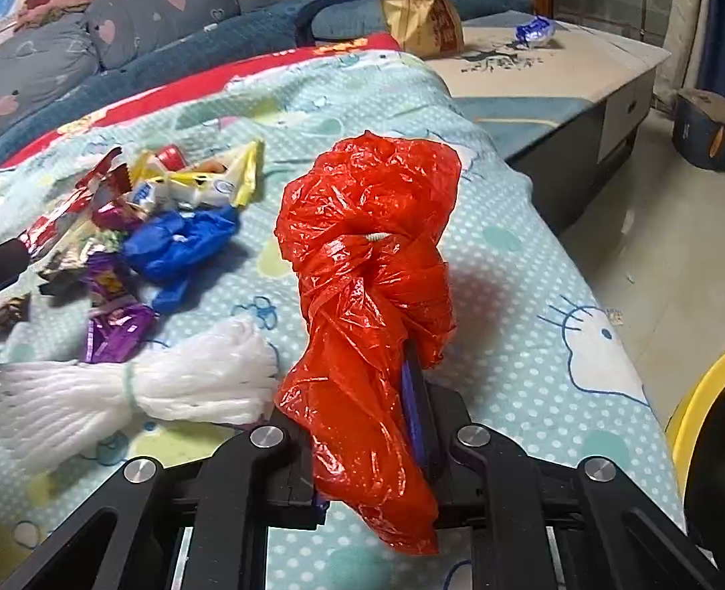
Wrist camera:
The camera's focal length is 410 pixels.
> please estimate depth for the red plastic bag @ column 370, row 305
110 mm, roughly.
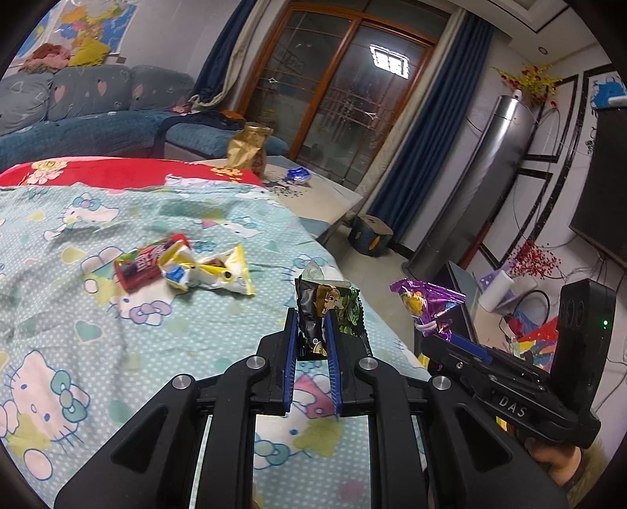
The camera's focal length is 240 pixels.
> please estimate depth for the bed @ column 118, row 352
139 mm, roughly.
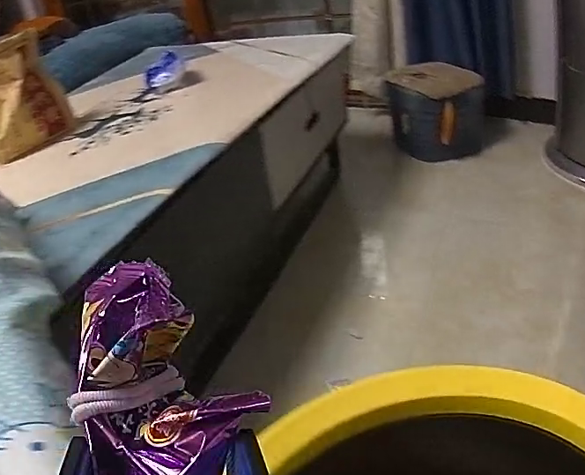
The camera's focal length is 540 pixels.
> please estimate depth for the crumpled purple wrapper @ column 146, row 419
106 mm, roughly.
